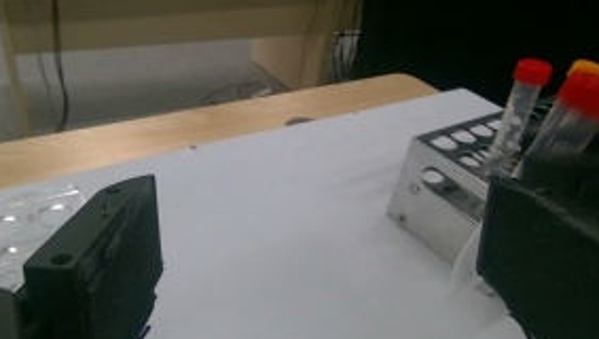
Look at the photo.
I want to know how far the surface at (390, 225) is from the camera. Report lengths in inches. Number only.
14.7

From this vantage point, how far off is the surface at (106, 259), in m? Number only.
0.070

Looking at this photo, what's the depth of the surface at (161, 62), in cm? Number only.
224.2

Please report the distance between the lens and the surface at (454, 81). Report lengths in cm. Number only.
134.0

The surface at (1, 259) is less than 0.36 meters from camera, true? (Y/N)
Y

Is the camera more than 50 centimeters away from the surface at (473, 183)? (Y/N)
N

